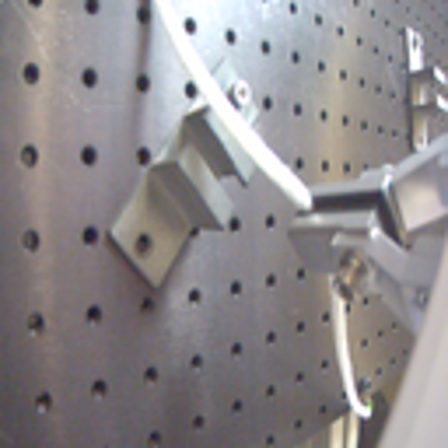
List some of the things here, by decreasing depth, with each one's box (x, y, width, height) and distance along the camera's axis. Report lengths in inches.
1. gray metal bracket: [406, 28, 42, 122]; 11.9 in
2. gray metal bracket: [108, 63, 151, 224]; 6.2 in

